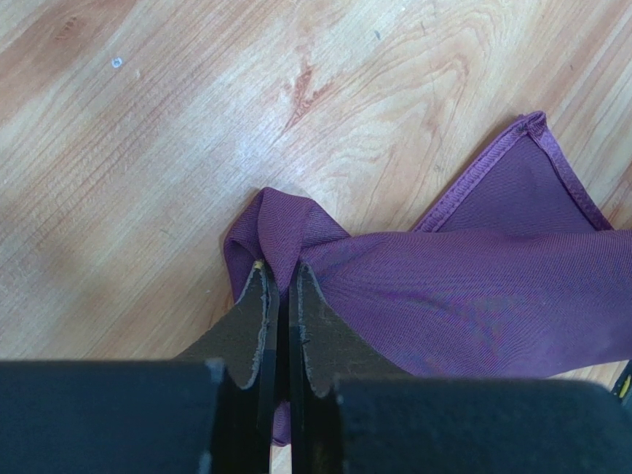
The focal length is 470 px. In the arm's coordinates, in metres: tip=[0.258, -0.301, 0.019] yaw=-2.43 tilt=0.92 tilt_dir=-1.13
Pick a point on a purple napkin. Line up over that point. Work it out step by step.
Purple napkin: at (518, 290)
Spot straight below the gripper: (274, 272)
Error right in the picture ~ 0.083 m
Error up in the picture ~ -0.007 m
Picture right, in the arm's axes = (cos(yaw), sin(yaw)) = (cos(-2.43), sin(-2.43)) = (-0.757, -0.653)
Picture up, in the arm's axes = (-sin(yaw), cos(yaw)) = (0.653, -0.757)
Move = error right * picture right + error up * picture up = 0.083 * (-0.757, -0.653) + (-0.007) * (0.653, -0.757) = (-0.067, -0.049) m
Goal = tip + move = (0.258, -0.301) + (-0.067, -0.049) = (0.191, -0.350) m
Distance to move = sqrt((-0.067)**2 + (-0.049)**2) = 0.083 m
Lined up already (within 0.02 m)? 0.083 >= 0.02, so no
